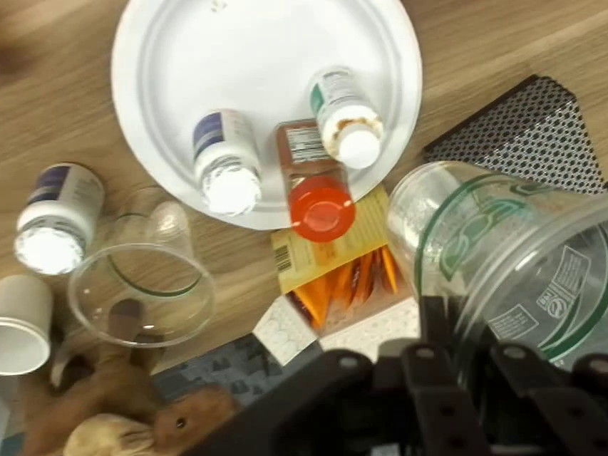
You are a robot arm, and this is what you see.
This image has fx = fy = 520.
To fit around the white bottle located at <349, 120>, the fingers should spread 1.5 in.
Along the camera's viewing axis, the white bottle located at <349, 120> is 13.3 in out.
Of the white plate and the white paper cup, the one nearer the lens is the white plate.
